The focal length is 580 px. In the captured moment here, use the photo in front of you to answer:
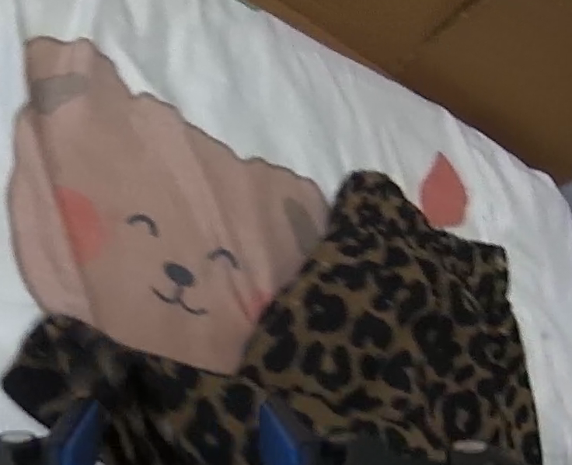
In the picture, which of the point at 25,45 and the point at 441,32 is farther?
the point at 441,32

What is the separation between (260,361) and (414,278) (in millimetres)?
92

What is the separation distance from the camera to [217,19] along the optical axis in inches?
13.48

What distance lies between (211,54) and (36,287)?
0.607ft

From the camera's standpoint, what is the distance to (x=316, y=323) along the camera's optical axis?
250mm

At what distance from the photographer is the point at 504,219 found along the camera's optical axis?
17.29 inches

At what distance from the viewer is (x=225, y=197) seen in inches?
11.05

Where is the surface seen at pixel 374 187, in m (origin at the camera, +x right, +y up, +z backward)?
(0.048, 0.025, -0.309)

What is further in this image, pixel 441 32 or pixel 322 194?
pixel 441 32

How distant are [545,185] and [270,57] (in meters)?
0.28

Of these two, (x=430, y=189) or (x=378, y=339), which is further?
(x=430, y=189)

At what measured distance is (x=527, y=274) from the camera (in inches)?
16.62

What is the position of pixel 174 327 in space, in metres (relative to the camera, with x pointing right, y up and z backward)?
(-0.045, -0.039, -0.231)

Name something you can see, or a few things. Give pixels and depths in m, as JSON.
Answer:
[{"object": "leopard-print garment", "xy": [388, 343], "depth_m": 0.262}]

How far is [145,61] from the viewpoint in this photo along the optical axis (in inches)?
11.47

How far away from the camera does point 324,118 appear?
0.37 m

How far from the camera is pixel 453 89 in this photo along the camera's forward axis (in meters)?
0.48

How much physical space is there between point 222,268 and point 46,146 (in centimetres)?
9.6
